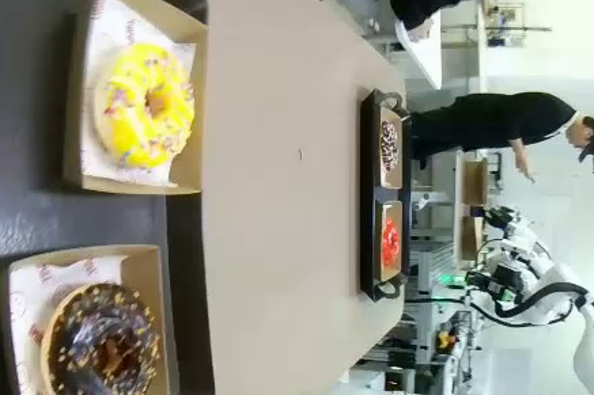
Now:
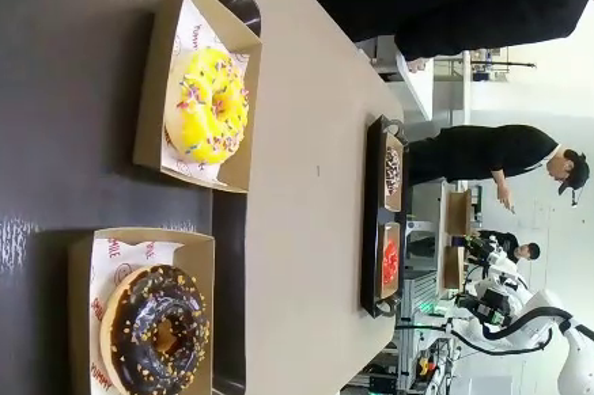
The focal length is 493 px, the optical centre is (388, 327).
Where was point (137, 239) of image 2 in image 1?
[70, 260]
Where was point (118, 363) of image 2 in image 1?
[58, 390]
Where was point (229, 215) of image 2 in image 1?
[185, 215]
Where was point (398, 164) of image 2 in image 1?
[397, 140]
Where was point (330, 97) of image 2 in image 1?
[313, 74]
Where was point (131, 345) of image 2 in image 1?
[67, 373]
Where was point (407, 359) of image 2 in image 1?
[425, 332]
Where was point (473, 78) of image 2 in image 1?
[488, 44]
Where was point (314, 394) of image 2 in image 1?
[307, 386]
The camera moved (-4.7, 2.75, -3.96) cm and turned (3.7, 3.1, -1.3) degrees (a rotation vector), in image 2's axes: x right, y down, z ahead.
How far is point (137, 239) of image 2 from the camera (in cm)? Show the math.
Same point in image 1: (70, 260)
Lens distortion: too large to triangulate
Depth by eye ≈ 29.1 cm
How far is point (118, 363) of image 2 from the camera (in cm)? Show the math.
Same point in image 1: (58, 390)
Lens distortion: too large to triangulate
Depth by eye ≈ 27.3 cm
